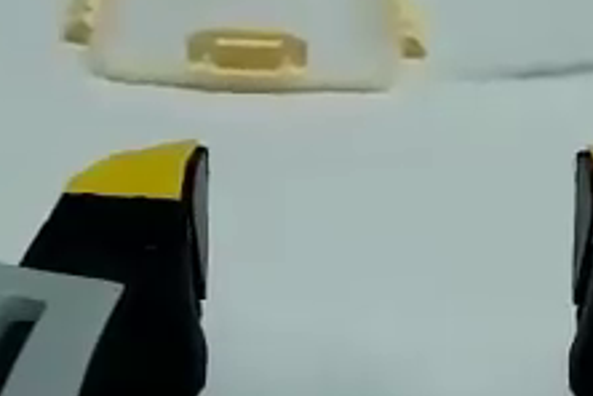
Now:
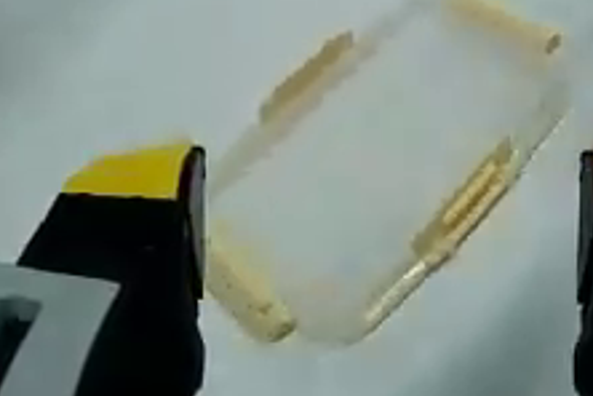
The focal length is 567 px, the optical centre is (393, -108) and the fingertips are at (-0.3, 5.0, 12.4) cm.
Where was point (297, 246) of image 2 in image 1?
[134, 12]
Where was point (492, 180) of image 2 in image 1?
[276, 60]
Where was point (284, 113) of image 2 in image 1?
out of view
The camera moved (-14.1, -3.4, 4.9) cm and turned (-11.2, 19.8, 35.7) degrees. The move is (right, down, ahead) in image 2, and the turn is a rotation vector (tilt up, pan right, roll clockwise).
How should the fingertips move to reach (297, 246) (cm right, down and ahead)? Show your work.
Match in image 1: (134, 12)
Lens distortion: significant, but it mostly cancels in the depth
With the camera's turn undone = (134, 12) rotated by (11.2, -19.8, -35.7) degrees = (-3, 132)
Disparity in x = -3 - 297 = -300 px
Pixels from centre = -3 - 393 = -396 px
Depth = (focal length * move right - pixels from centre * move ahead) / disparity = (567 * (-14.1) - (-396) * 4.9) / (-300) = (-7994.7 - (-1940.4)) / (-300) = -6054.3 / (-300) = 20.2 cm
Right of the camera: about -4.0 cm
Down from the camera: about 14.9 cm
From the fingertips = (right, down, depth) - fingertips = (-4.0, 14.9, 20.2) - (-0.3, 5.0, 12.4) = (-3.7, 9.9, 7.8) cm
Between the fingers? no
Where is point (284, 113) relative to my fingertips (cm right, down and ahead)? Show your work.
Match in image 1: out of view, so can't triangulate
Depth: about 26.2 cm
Right of the camera: about -5.4 cm
Down from the camera: about 11.0 cm
From the fingertips = (right, down, depth) - fingertips = (-5.4, 11.0, 26.2) - (-0.3, 5.0, 12.4) = (-5.1, 6.0, 13.8) cm
Between the fingers? no
